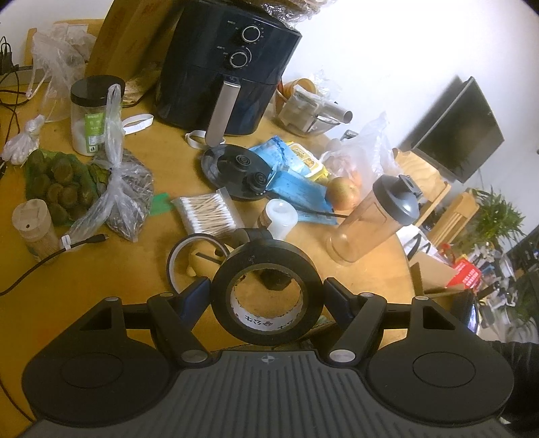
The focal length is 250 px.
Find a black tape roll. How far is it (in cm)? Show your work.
Location: (281, 256)
Edges: (210, 292), (322, 292)
Size in the image = 322 - 210 = 112 px
True size ≈ 6.2 cm
Distance from the camera = focal length * true size / size in the image = 250 * 6.2 / 112 = 13.8 cm
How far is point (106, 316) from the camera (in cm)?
7.8
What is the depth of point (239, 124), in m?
0.420
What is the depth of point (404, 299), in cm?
35.3
